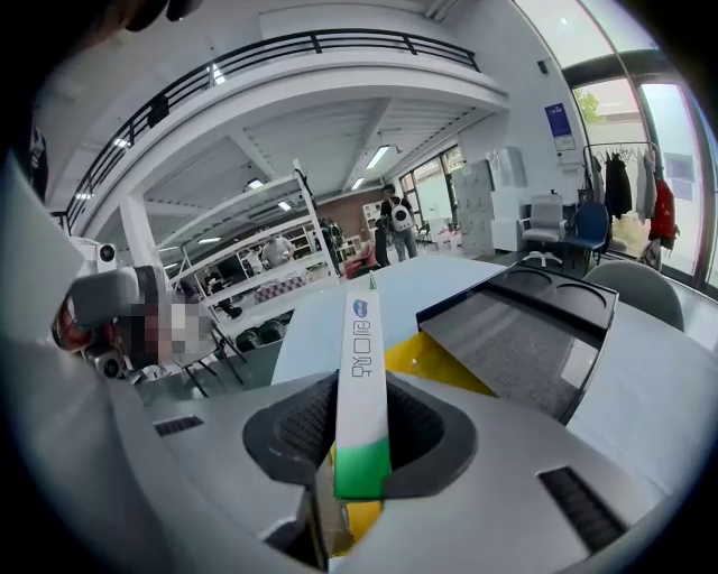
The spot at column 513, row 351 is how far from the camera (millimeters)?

143mm

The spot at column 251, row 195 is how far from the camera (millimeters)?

1370mm

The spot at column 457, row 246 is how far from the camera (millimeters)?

3715mm

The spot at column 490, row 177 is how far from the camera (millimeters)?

2152mm

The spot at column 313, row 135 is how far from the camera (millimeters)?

2094mm

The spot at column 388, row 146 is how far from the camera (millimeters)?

2602mm

